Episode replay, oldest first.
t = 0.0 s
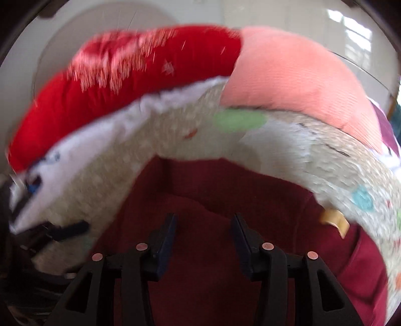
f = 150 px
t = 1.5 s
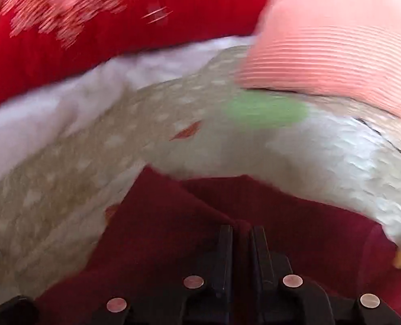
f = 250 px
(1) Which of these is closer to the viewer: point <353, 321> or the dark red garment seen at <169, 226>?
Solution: point <353, 321>
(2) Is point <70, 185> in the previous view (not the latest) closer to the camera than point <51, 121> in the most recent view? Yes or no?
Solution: yes
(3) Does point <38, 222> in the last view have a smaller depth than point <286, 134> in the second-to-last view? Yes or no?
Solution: yes
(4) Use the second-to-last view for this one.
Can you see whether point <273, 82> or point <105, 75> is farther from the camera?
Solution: point <105, 75>
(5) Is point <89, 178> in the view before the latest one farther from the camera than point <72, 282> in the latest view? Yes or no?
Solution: yes
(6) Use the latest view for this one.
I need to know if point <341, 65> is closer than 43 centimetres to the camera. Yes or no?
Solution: yes
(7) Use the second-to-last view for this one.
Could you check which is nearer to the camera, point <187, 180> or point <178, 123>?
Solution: point <187, 180>
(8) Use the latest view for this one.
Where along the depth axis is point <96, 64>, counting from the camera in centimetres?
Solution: 33.4
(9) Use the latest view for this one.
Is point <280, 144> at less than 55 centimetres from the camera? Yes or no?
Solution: yes
